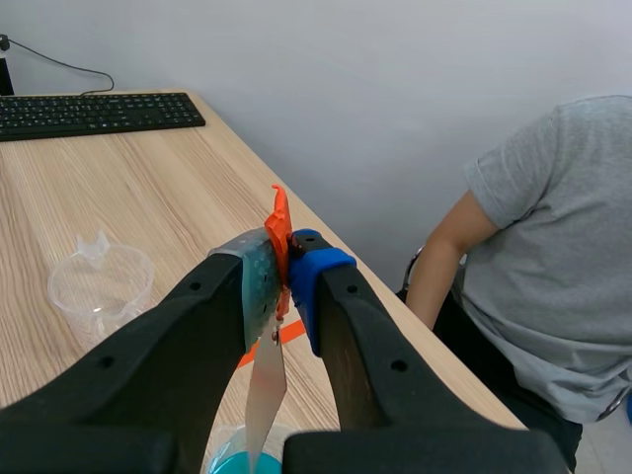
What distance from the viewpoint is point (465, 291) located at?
0.79m

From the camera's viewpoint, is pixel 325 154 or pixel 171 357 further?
pixel 325 154

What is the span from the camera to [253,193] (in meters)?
0.68

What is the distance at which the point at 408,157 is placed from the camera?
0.97 m

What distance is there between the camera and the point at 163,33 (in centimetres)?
81.8

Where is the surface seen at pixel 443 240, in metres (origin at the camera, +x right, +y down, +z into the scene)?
(0.251, 0.011, 0.796)

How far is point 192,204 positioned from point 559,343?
68.0 centimetres

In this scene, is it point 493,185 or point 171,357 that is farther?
point 493,185

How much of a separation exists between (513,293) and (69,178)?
0.79 meters

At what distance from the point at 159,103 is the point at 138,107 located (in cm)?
4.5

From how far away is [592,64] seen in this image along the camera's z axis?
2.642ft

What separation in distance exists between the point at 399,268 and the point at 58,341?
961mm

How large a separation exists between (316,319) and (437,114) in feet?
2.91

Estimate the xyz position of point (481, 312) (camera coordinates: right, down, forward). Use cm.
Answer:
(31.5, 15.3, 75.9)

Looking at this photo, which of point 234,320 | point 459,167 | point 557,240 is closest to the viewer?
point 234,320

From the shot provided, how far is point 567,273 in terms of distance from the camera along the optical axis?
667 mm

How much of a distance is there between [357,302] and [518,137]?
0.74 meters

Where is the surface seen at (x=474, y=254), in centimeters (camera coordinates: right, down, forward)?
(31.8, 4.0, 80.4)

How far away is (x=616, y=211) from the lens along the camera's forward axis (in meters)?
0.62

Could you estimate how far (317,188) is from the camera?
1044 millimetres

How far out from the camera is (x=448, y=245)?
2.594ft

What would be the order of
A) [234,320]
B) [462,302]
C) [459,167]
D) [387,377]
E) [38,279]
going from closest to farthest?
[387,377]
[234,320]
[38,279]
[462,302]
[459,167]

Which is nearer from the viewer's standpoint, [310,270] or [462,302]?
[310,270]
